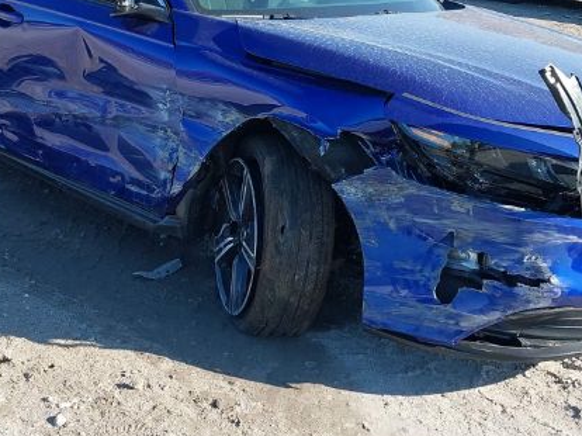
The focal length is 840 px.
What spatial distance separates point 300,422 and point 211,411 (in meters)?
0.30

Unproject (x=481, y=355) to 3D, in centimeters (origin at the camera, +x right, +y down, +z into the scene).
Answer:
(61, 43, 277)

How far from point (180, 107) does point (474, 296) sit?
1338mm

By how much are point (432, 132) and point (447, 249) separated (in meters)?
0.37

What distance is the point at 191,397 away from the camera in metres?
3.00

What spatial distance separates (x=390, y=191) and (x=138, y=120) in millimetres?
1201

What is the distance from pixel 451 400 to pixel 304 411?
0.55 metres

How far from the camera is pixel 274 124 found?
9.90ft

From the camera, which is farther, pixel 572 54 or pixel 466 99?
pixel 572 54

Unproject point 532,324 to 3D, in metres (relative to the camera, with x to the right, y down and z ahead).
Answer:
(0.75, 0.33, 2.72)

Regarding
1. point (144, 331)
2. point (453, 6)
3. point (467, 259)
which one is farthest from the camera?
point (453, 6)

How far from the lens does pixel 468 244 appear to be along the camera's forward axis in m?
2.67

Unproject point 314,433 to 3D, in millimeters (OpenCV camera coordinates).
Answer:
(74, 703, 2866)

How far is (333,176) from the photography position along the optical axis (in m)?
2.87

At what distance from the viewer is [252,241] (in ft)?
10.6

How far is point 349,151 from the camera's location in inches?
111

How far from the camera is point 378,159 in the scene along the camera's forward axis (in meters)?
2.78

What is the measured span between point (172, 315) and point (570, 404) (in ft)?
5.07

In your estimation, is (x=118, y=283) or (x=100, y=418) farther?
(x=118, y=283)

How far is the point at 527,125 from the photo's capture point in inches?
105

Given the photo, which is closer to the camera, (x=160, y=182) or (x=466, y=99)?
(x=466, y=99)

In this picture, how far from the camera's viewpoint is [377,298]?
9.35 ft

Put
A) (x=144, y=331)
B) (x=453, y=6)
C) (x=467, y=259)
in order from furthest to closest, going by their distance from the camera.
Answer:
(x=453, y=6), (x=144, y=331), (x=467, y=259)
